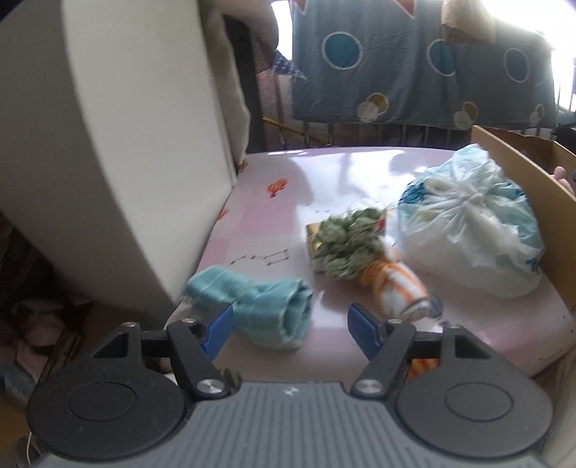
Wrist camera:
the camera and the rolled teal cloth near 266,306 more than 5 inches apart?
yes
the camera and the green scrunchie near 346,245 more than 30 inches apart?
no
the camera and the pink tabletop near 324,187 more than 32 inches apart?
no
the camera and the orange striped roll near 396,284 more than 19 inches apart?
no
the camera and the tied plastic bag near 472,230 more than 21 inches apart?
no
